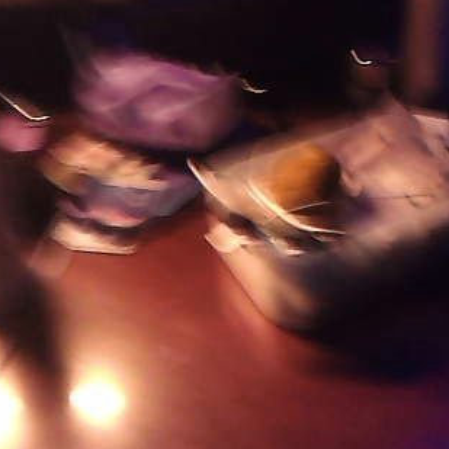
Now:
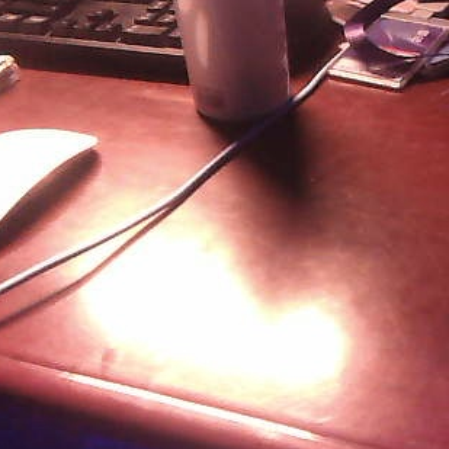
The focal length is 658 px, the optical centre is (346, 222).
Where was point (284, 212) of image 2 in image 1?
[56, 387]
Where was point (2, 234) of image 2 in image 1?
out of view
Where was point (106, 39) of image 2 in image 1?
out of view
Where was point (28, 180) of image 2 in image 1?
out of view
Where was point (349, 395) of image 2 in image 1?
out of view
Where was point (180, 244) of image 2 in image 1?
out of view
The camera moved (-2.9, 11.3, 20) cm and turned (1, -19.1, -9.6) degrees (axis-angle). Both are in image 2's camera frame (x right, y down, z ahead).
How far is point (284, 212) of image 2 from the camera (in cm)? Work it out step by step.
In image 1: (56, 387)
Lens distortion: small
With the camera's turn undone = (56, 387) rotated by (-1, 19.1, 9.6) degrees = (269, 355)
Shift in y = 355 − 212 = 143 px
Pixels from centre = 355 − 222 = 133 px
Depth = (focal length × move down − pixels from centre × move ahead) / shift = (658 × 11.3 − 133 × 20) / 143 = (7435.4 − 2660) / 143 = 4775.4 / 143 = 33.4 cm
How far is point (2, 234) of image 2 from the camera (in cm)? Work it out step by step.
In image 1: out of view, so can't triangulate
Depth by eye ≈ 32.5 cm
